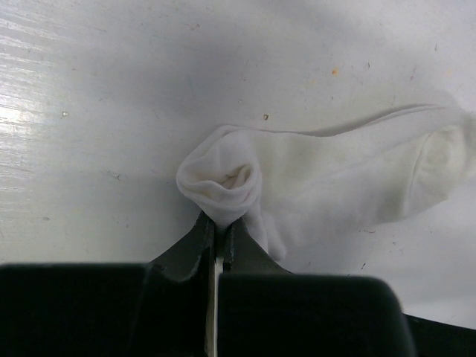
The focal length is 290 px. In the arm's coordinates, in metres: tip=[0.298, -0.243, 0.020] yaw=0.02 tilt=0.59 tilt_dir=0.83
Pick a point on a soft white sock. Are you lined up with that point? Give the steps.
Soft white sock: at (300, 189)
Where the gripper would land: (217, 204)
Error right in the picture ≈ 0.051 m
Error up in the picture ≈ 0.000 m
Picture right, in the arm's axes = (cos(yaw), sin(yaw)) = (cos(0.02), sin(0.02)) = (1.000, 0.020)
Picture up, in the arm's axes = (-sin(yaw), cos(yaw)) = (-0.020, 1.000)
Move = error right · picture right + error up · picture up = 0.051 · (1.000, 0.020) + 0.000 · (-0.020, 1.000) = (0.051, 0.001) m
New position = tip + move = (0.298, -0.243) + (0.051, 0.001) = (0.349, -0.242) m
Length of the move = √(0.051² + 0.001²) = 0.051 m
Lined up (within 0.02 m)? 0.051 ≥ 0.02, so no
